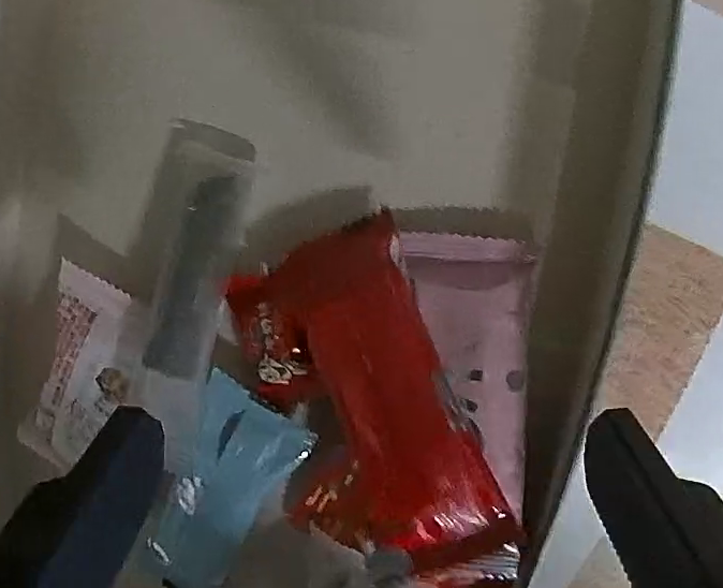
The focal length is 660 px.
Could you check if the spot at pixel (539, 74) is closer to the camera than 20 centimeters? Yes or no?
yes
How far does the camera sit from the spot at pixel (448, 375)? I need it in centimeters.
approx. 17.0 centimeters
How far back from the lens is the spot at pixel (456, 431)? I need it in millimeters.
approx. 169 millimeters
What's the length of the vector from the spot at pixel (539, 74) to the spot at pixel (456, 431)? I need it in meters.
approx. 0.094 meters
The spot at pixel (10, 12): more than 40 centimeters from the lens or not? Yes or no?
no
